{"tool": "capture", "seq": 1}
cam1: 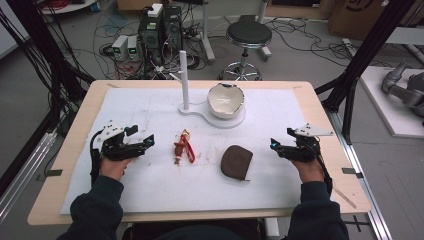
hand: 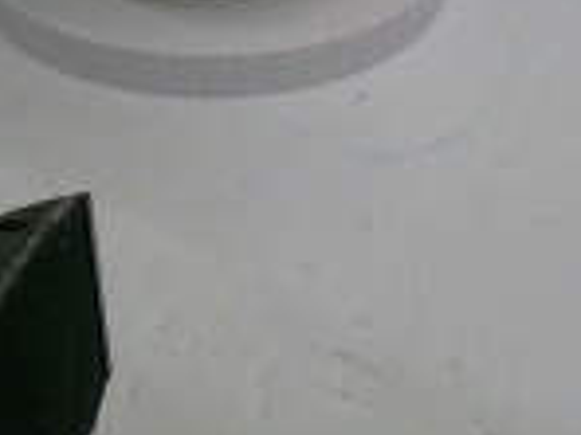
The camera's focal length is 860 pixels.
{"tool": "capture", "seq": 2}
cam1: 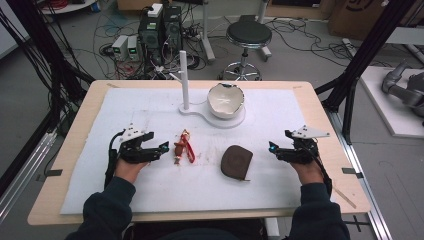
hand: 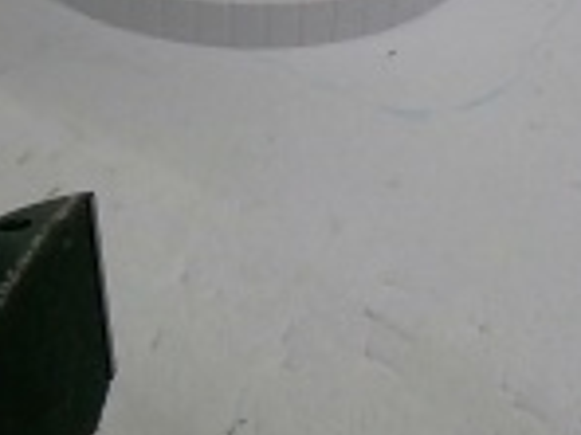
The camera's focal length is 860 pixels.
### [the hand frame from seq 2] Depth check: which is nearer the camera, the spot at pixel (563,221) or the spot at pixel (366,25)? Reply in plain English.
Between the spot at pixel (563,221) and the spot at pixel (366,25), the one more in the foreground is the spot at pixel (563,221).

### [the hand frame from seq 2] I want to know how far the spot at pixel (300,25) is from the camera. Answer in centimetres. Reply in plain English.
The spot at pixel (300,25) sits 25.4 centimeters from the camera.

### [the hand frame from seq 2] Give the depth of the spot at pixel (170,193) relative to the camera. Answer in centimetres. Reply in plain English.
The distance from the camera to the spot at pixel (170,193) is 21.5 centimeters.

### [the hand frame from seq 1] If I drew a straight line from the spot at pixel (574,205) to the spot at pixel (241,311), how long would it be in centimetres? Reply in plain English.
Between the spot at pixel (574,205) and the spot at pixel (241,311), the distance is 9.7 centimeters.

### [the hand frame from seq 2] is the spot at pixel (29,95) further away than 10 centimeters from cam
Yes.

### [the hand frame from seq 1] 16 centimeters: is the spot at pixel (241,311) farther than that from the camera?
Yes.

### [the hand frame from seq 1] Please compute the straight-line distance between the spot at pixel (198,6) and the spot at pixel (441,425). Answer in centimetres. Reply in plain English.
The spot at pixel (198,6) and the spot at pixel (441,425) are 15.7 centimeters apart.

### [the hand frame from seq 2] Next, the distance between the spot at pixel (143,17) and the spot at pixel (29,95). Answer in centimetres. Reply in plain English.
Measured in 3D, the distance from the spot at pixel (143,17) to the spot at pixel (29,95) is 4.2 centimeters.

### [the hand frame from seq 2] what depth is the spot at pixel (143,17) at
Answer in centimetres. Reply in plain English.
The spot at pixel (143,17) is at a depth of 25.7 centimeters.

